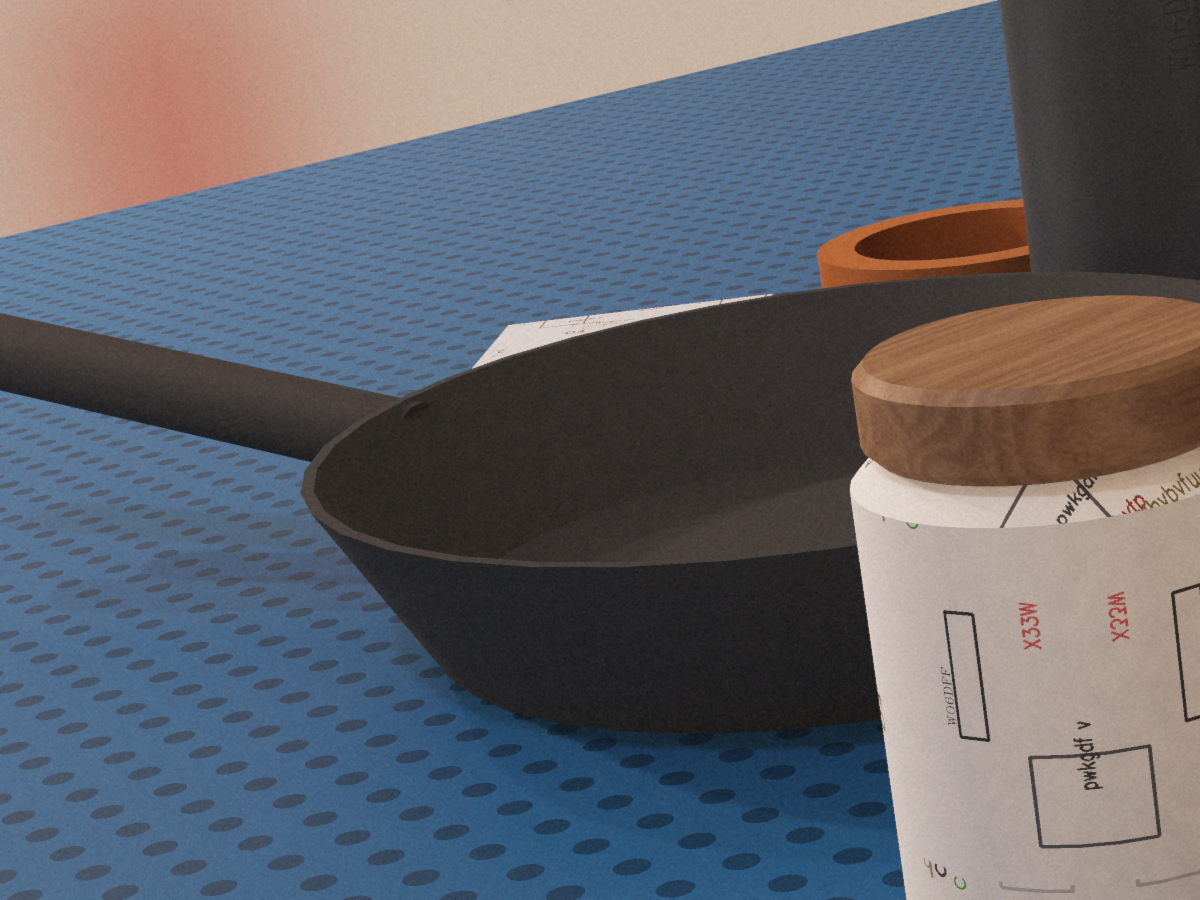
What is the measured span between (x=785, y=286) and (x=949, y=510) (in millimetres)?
574

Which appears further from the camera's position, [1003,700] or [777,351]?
[777,351]

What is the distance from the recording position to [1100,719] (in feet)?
1.32

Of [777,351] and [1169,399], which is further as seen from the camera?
[777,351]

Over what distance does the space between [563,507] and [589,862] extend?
216 mm

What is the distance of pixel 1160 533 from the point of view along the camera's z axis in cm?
39.7

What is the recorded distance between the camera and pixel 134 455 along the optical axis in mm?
878

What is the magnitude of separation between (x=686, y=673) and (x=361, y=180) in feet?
2.90

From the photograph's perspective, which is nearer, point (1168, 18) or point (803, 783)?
point (803, 783)

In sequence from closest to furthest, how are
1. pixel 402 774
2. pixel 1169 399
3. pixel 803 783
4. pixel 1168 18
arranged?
pixel 1169 399, pixel 803 783, pixel 402 774, pixel 1168 18

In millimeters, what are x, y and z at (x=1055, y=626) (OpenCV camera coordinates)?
(68, 26, 400)

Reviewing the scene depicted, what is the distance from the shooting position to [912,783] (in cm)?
42.7

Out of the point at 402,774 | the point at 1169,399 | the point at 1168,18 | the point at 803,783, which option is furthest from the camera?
the point at 1168,18

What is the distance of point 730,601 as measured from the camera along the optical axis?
52.5 cm

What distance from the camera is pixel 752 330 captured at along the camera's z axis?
740 mm

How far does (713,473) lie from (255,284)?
46.4cm

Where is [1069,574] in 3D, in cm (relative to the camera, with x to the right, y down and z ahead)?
(6.9, 1.8, 39.8)

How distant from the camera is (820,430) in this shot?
2.400 feet

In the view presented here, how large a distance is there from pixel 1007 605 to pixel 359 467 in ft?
0.94

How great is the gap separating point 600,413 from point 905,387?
322 millimetres

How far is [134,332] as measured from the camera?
1.09 metres

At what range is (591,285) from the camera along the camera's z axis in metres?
1.03

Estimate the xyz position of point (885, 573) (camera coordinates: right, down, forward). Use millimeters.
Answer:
(44, 19, 418)
